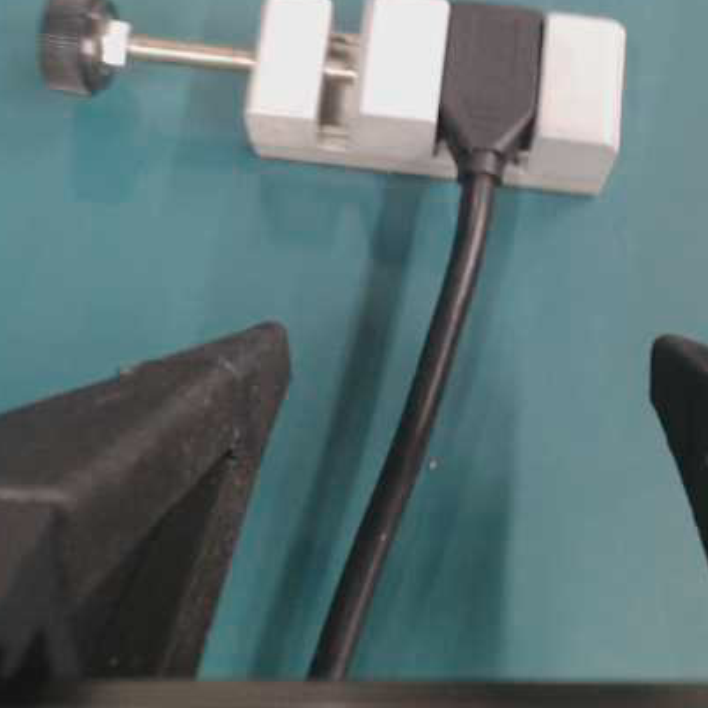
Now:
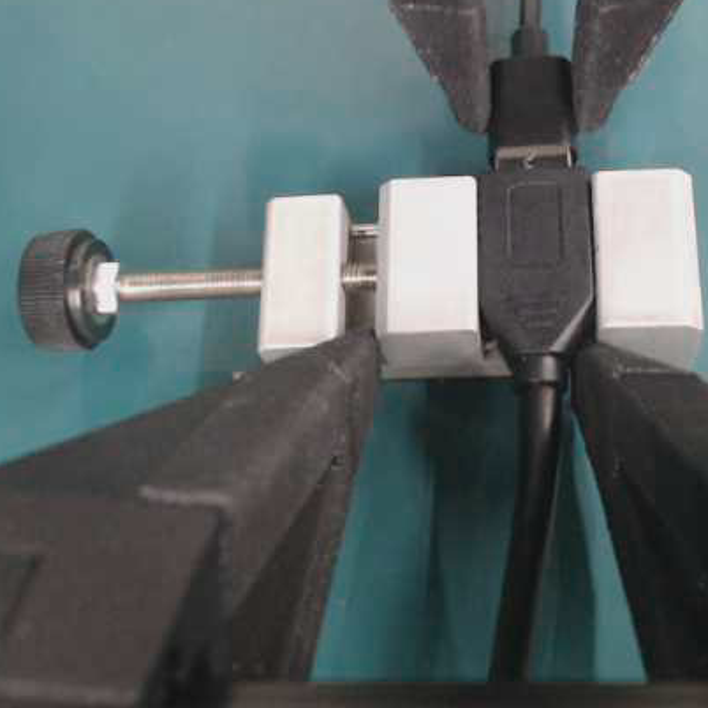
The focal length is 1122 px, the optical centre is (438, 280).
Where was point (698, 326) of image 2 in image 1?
[614, 147]
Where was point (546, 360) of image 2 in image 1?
[489, 155]
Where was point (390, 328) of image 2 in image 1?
[363, 109]
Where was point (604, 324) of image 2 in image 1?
[540, 134]
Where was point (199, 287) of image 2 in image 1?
[199, 58]
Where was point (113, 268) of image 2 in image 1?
[123, 27]
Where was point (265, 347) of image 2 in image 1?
[251, 111]
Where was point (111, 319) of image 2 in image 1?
[114, 72]
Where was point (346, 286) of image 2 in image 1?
[326, 75]
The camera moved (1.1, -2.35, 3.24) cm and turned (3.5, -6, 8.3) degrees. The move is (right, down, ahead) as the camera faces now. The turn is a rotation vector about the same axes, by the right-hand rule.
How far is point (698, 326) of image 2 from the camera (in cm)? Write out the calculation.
Match in image 1: (614, 147)
Lens distortion: small
Without the rotation = (614, 147) rotated by (-3.5, 6, -8.3) degrees = (718, 181)
Shift in y = 181 - 326 = -145 px
Pixels from centre = 181 - 280 = -99 px
Depth = (focal length * move down - pixels from centre * move ahead) / shift = (1122 * (-2.35) - (-99) * 3.24) / (-145) = (-2636.7 - (-320.76)) / (-145) = -2315.94 / (-145) = 16.0 cm
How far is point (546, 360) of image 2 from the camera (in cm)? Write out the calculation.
Match in image 1: (489, 155)
Lens distortion: small
Without the rotation = (489, 155) rotated by (-3.5, 6, -8.3) degrees = (593, 208)
Shift in y = 208 - 360 = -152 px
Pixels from centre = 208 - 280 = -72 px
Depth = (focal length * move down - pixels from centre * move ahead) / shift = (1122 * (-2.35) - (-72) * 3.24) / (-152) = (-2636.7 - (-233.28)) / (-152) = -2403.42 / (-152) = 15.8 cm
